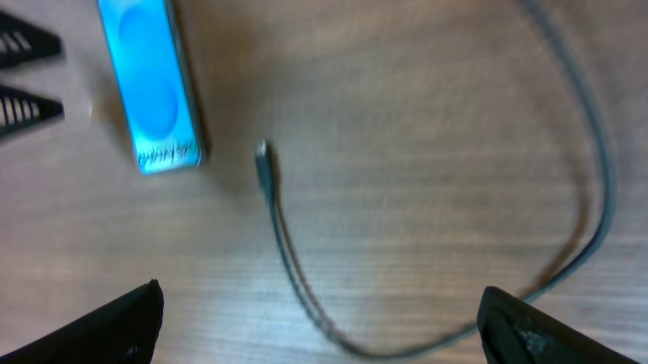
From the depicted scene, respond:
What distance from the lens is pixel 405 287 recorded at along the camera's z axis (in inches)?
7.88

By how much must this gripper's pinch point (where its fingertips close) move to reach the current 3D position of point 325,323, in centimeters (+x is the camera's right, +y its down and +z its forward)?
(0.3, 6.4, 13.2)

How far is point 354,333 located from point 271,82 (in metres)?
0.175

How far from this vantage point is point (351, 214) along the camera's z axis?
206 millimetres

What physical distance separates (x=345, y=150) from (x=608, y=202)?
133 mm

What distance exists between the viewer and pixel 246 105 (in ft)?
0.728

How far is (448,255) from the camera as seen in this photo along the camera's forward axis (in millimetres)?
187

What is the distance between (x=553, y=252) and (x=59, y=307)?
1.508 feet

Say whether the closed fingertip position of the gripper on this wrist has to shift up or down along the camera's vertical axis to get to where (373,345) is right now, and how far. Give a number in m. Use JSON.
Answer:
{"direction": "down", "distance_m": 0.074}

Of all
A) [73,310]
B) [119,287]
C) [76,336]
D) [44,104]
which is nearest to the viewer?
[76,336]

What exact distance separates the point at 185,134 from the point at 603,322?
0.885ft

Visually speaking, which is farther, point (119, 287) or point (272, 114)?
point (119, 287)

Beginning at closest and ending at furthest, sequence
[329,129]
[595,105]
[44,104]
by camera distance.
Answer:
[595,105]
[329,129]
[44,104]

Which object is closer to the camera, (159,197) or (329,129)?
(329,129)

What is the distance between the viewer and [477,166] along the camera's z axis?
17.4 cm

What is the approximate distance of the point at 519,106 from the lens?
16.2 centimetres

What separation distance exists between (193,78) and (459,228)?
0.666 feet

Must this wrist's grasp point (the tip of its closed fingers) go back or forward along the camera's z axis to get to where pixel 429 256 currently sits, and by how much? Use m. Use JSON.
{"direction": "forward", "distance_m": 0.097}

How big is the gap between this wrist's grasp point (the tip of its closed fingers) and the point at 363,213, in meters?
0.112

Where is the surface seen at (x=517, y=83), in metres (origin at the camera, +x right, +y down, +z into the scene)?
(0.097, -0.048, 0.161)

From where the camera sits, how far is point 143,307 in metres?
0.084

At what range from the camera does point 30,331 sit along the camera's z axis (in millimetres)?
389

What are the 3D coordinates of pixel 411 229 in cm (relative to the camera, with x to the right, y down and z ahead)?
(5.3, 2.8, 19.3)

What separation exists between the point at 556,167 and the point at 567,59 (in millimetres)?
51

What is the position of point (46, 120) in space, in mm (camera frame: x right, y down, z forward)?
(-204, -45, 241)

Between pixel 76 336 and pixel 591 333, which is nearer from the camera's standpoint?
pixel 76 336

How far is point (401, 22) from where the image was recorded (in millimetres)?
177
